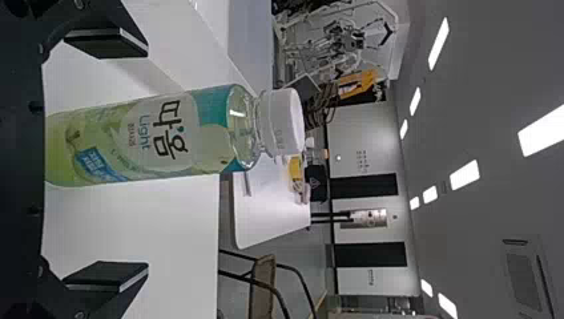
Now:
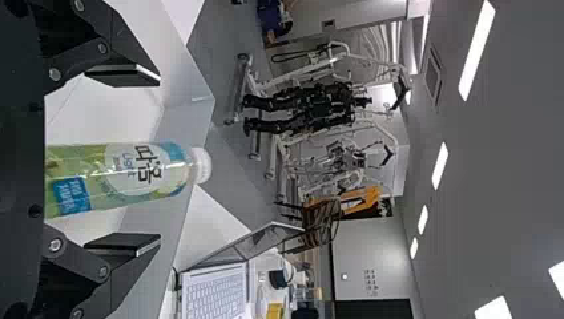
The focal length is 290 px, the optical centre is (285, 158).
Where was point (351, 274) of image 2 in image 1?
[345, 155]
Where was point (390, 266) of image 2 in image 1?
[380, 146]
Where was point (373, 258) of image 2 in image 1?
[365, 140]
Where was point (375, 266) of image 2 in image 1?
[367, 147]
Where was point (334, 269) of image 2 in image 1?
[329, 151]
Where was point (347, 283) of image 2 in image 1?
[341, 163]
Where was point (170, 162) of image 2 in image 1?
moved
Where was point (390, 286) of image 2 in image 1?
[379, 164]
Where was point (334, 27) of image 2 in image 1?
out of view
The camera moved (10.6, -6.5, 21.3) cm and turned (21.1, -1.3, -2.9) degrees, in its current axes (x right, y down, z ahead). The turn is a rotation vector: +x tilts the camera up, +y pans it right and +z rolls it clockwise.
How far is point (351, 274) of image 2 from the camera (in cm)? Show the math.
In image 1: (345, 155)
Lens distortion: small
Corrected for the turn = (345, 155) rotated by (-21.1, 1.3, 2.9) degrees = (354, 270)
Disparity in y = 270 - 274 = -4 px, too small to triangulate
Estimated depth: about 761.8 cm
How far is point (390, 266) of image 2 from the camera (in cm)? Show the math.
In image 1: (380, 146)
Lens distortion: small
Corrected for the turn = (380, 146) rotated by (-21.1, 1.3, 2.9) degrees = (391, 262)
Disparity in y = 262 - 266 = -4 px, too small to triangulate
Estimated depth: about 760.9 cm
